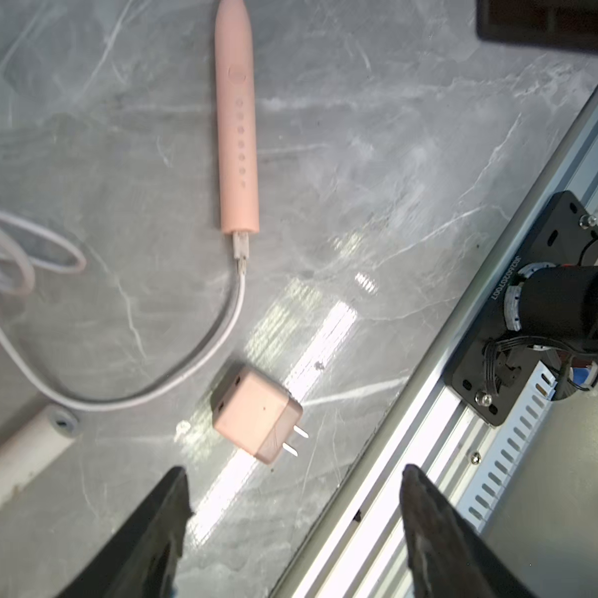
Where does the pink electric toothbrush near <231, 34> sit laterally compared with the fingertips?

39mm left

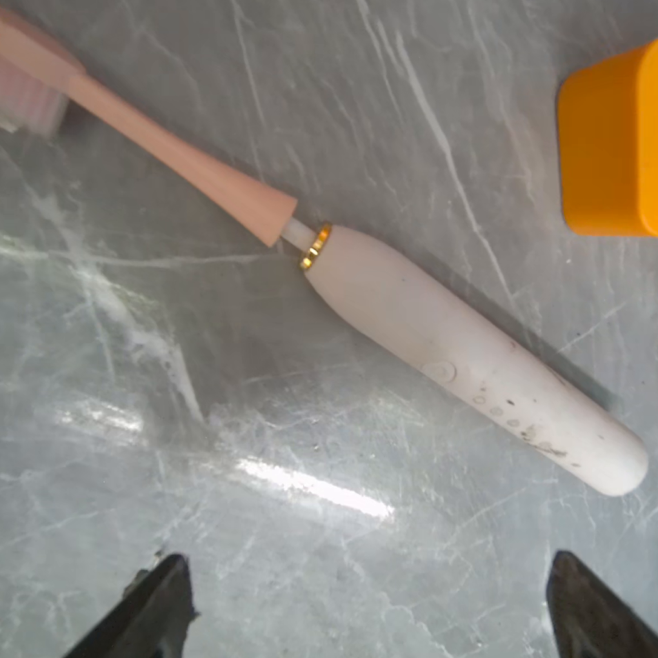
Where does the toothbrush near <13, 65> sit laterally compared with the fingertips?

75mm left

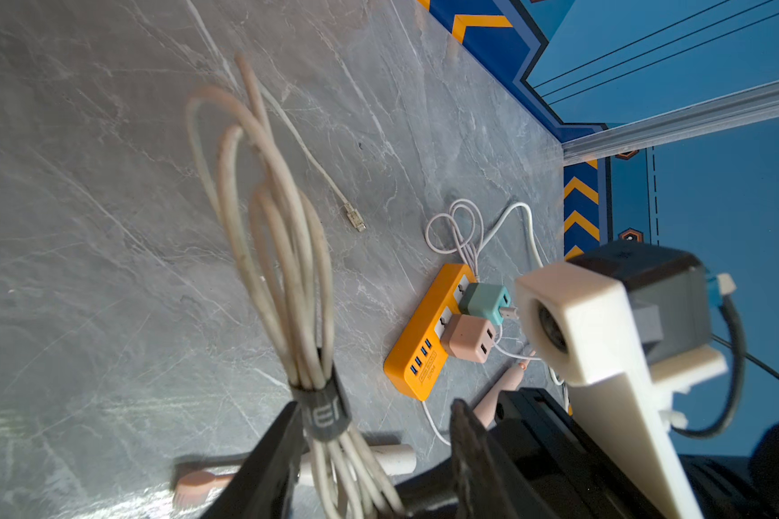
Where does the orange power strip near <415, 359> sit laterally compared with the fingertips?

40mm right

